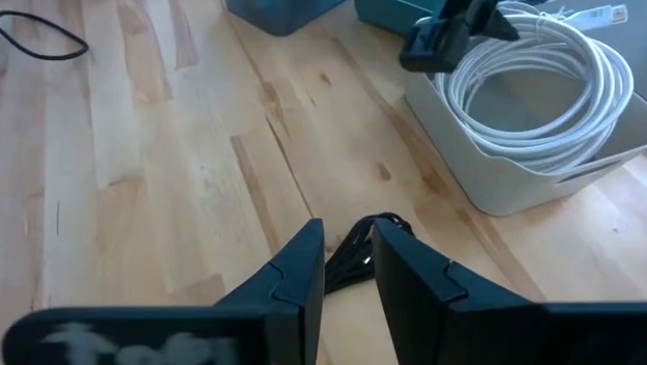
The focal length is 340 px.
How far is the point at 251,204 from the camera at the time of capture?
30.8 centimetres

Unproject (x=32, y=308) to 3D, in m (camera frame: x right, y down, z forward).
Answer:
(-0.225, 0.097, 0.259)

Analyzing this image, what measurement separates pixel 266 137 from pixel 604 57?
305 mm

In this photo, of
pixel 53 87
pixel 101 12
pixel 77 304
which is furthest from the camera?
pixel 101 12

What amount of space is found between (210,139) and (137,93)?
0.387 feet

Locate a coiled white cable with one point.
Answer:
[541, 83]

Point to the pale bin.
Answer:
(491, 187)

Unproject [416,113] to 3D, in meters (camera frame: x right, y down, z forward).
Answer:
(0.100, -0.074, 0.358)

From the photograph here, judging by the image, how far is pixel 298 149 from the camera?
0.342 m

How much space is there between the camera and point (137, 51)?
1.392ft

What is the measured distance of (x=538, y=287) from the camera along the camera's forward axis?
0.269 metres

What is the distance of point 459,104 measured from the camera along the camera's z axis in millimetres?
326

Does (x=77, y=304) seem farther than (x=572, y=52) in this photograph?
No

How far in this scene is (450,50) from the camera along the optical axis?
0.249m

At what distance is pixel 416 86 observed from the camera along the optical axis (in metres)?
0.338

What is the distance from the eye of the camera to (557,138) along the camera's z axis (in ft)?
0.858

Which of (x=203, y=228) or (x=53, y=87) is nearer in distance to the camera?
(x=203, y=228)

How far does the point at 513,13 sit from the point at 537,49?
0.047m

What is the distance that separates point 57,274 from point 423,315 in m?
0.315
